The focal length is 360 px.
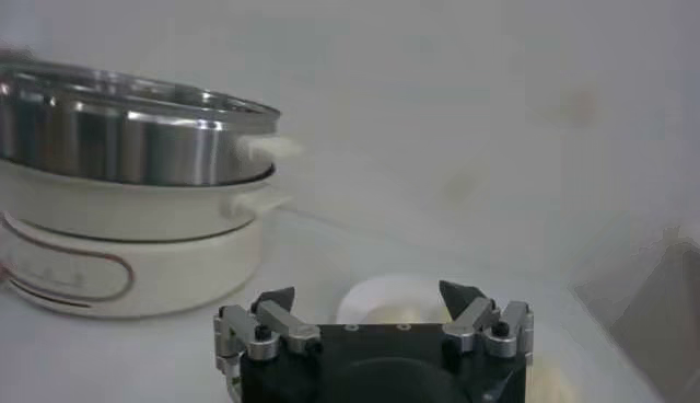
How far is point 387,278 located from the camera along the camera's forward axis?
20.56 inches

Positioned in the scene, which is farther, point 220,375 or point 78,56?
point 78,56

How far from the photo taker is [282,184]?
758 mm

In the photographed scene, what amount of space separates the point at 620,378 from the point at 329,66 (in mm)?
665

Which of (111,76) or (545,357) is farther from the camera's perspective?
(111,76)

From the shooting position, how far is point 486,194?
0.693 m

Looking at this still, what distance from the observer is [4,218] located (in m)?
0.342

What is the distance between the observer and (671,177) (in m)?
0.632

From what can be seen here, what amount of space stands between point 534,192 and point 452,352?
613 mm

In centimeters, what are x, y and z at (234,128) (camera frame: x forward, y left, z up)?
(36.3, 12.0, 7.7)

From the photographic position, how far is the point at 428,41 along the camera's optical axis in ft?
2.094

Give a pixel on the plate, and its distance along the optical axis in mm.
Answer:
(377, 301), 481 mm

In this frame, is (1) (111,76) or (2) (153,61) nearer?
(1) (111,76)

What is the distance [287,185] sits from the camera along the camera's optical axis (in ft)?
2.478

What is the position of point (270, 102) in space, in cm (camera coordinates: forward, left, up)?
(72.5, 16.7, 20.7)

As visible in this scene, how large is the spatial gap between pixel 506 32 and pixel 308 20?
35.6 centimetres

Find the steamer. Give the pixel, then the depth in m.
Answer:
[132,191], 0.323 m

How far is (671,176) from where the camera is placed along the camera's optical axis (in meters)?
0.632

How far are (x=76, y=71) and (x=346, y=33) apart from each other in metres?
0.427
